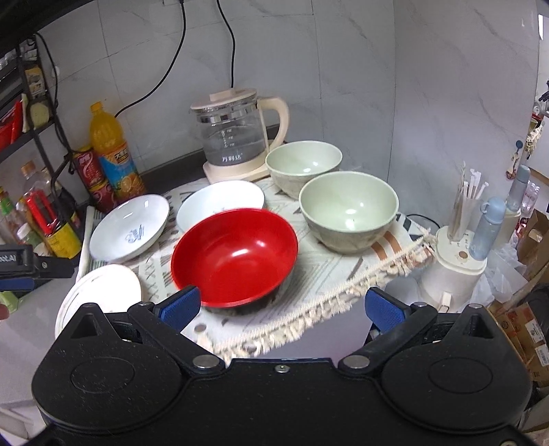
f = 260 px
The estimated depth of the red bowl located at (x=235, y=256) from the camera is 374 millimeters.
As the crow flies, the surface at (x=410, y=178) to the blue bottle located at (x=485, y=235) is 528 millimeters.
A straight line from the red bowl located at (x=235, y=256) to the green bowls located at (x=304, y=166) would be 268 millimeters long.
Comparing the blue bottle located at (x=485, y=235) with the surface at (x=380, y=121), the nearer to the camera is the blue bottle located at (x=485, y=235).
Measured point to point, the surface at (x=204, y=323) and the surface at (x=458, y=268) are 683 millimeters apart.
